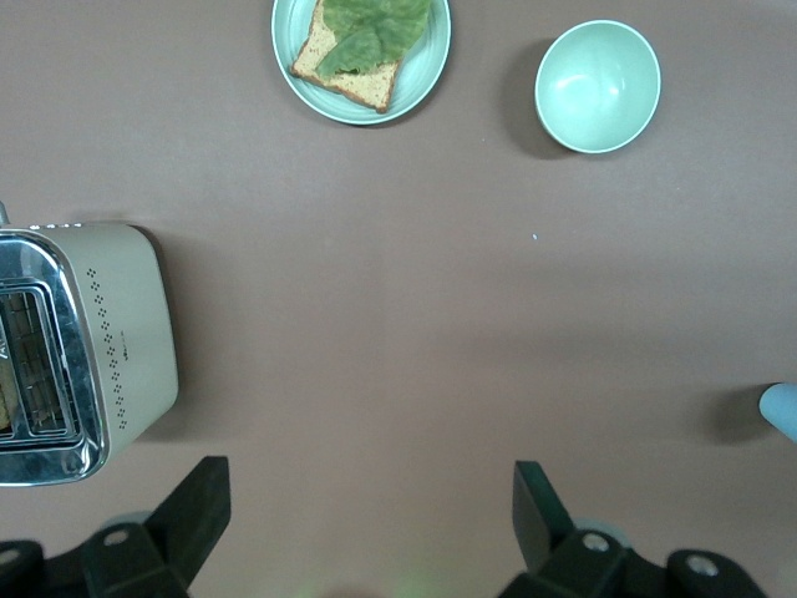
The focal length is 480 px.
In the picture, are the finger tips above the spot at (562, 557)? yes
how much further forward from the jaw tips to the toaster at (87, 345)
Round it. 28 cm
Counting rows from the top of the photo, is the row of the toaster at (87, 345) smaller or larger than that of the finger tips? smaller
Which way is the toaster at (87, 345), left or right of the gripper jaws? left
